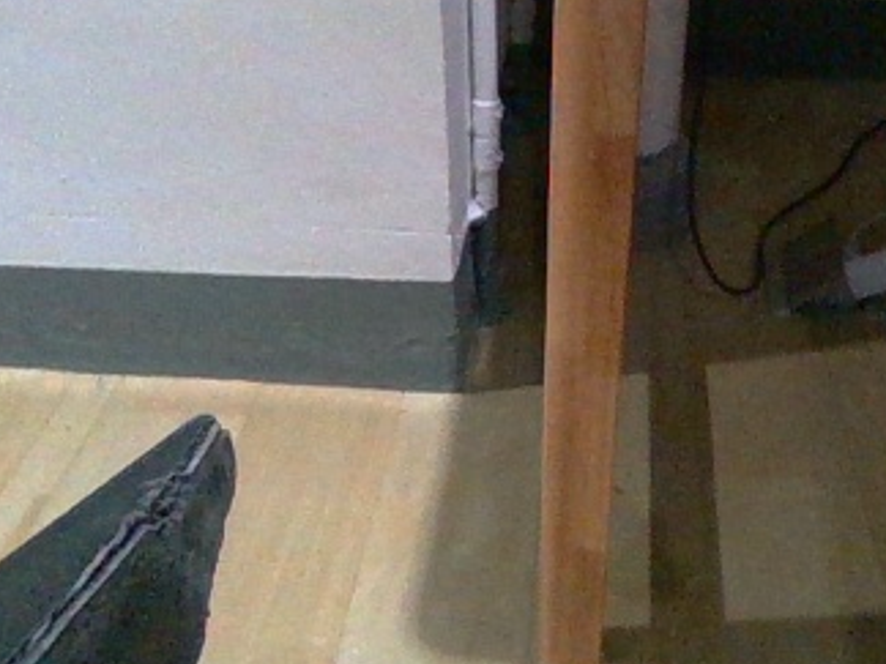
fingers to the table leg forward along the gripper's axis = 13.6 inches.
